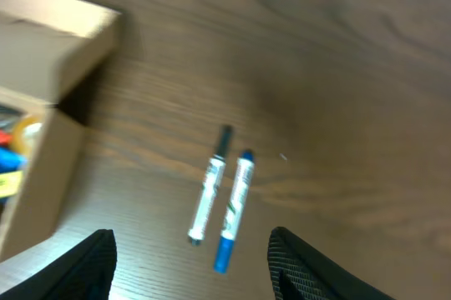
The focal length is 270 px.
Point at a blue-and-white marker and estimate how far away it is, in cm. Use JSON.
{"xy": [245, 169], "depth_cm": 32.9}
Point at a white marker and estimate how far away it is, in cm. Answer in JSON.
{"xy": [217, 162], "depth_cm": 31.6}
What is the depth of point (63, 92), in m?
0.240
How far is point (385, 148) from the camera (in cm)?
34.6
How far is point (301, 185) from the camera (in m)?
0.334
